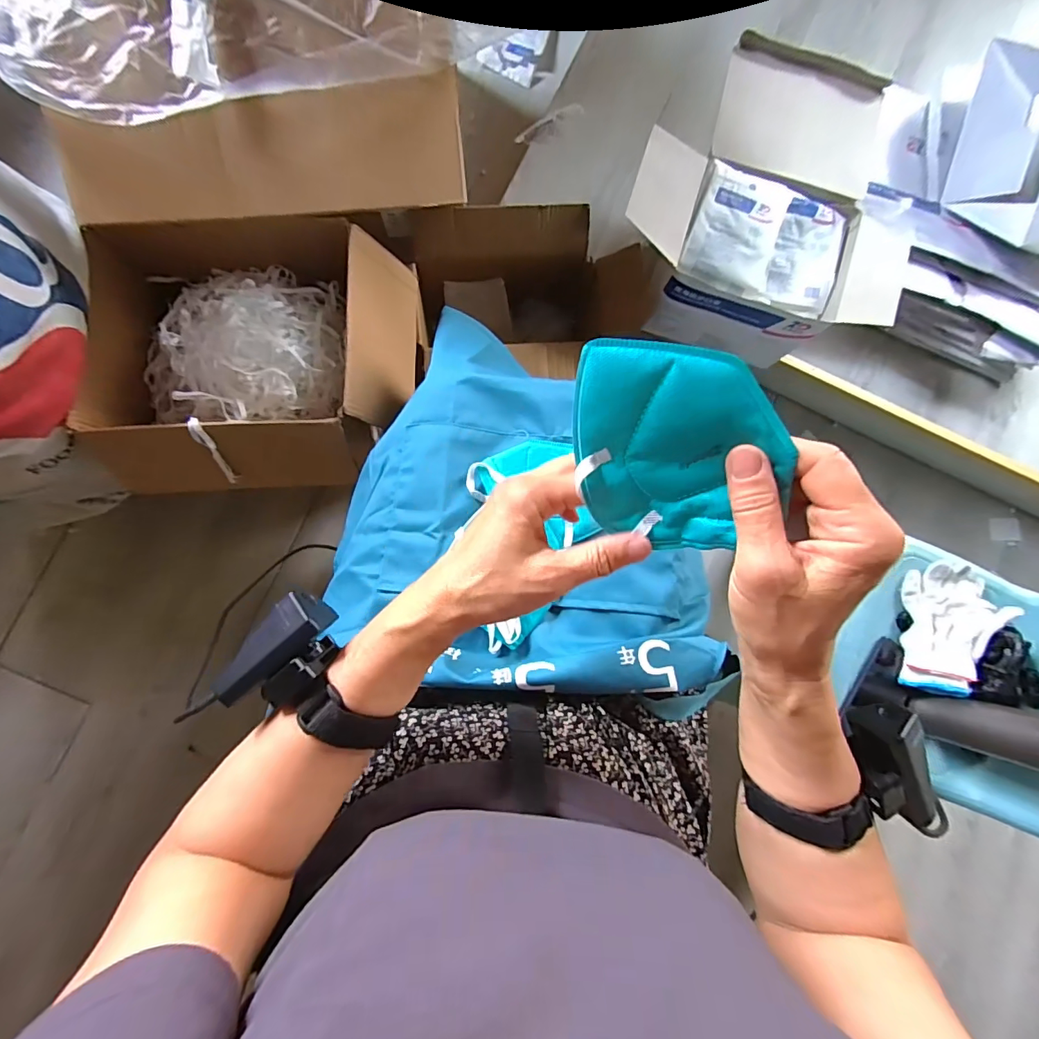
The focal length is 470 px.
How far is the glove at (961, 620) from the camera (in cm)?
65.5
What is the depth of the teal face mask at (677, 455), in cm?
24.5
